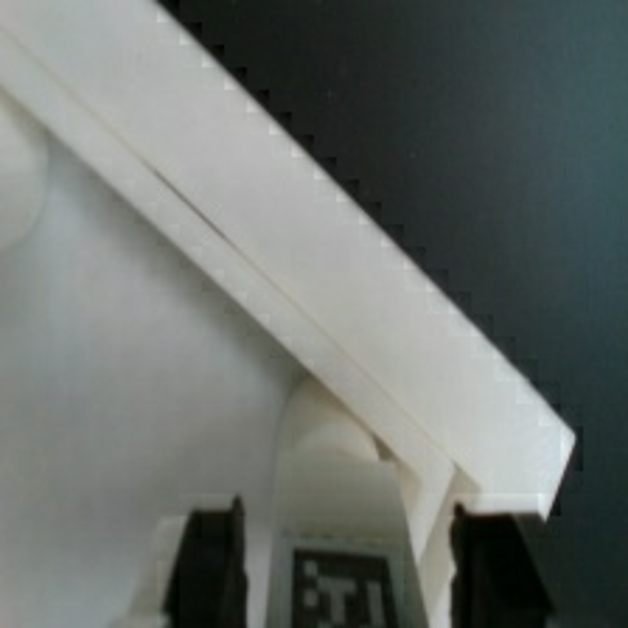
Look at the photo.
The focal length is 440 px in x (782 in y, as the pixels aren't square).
Which one is deeper in the image, the surface at (304, 483) or the surface at (545, 91)?
[1] the surface at (304, 483) [2] the surface at (545, 91)
2
Which of the surface at (506, 273) and the surface at (463, 444) is at the greater distance from the camera?
[1] the surface at (506, 273) [2] the surface at (463, 444)
1
The surface at (455, 363) and the surface at (65, 455): which of them is farther from the lens?
[1] the surface at (65, 455) [2] the surface at (455, 363)
1
What's the depth to the surface at (284, 312)?
[1] 6 cm [2] 11 cm
2
What distance separates the surface at (65, 455) from the surface at (506, 273)?
[1] 15 cm [2] 7 cm [3] 3 cm [4] 32 cm
1
